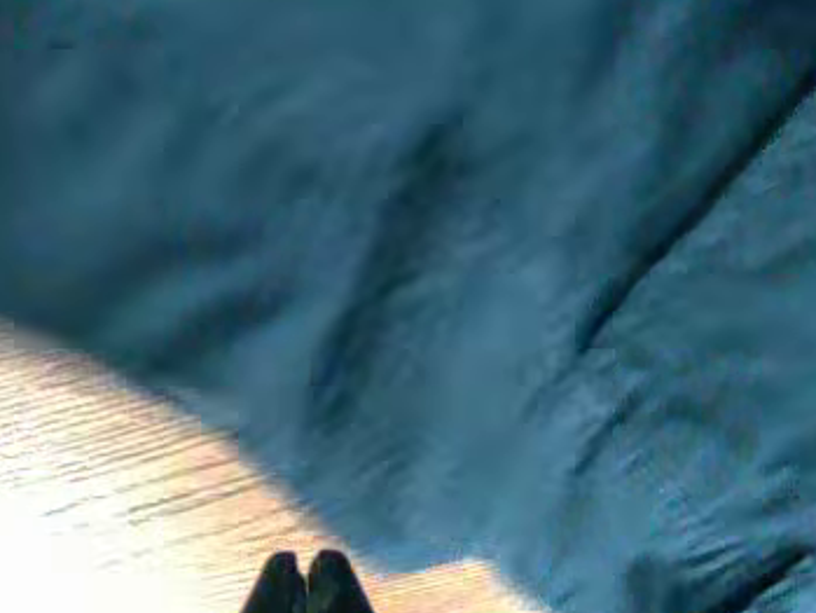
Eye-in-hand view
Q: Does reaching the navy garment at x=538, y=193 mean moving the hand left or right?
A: right
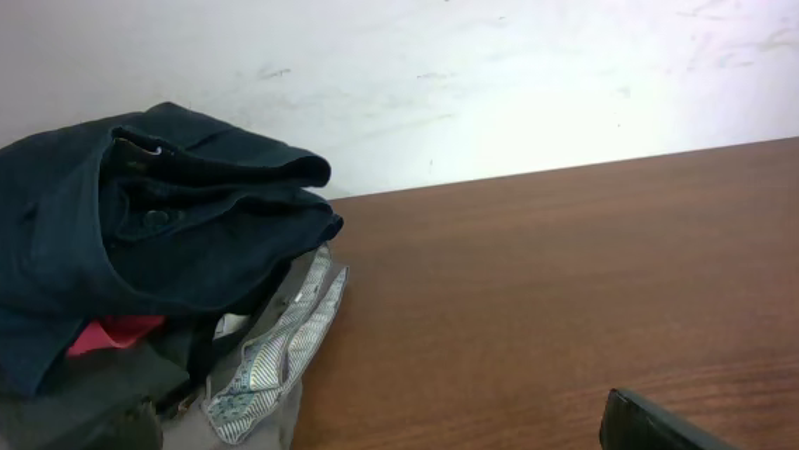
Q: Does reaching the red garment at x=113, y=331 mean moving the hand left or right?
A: left
